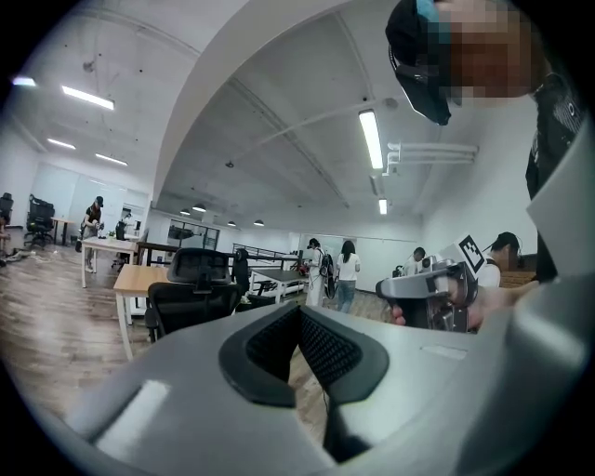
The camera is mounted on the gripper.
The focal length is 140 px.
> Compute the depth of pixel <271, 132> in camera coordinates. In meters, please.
That's 2.450 m.
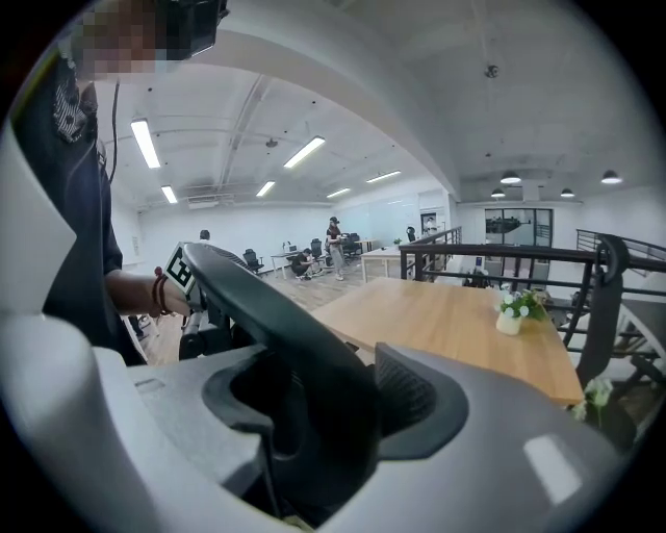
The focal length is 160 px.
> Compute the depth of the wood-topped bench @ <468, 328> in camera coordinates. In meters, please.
That's 0.513 m.
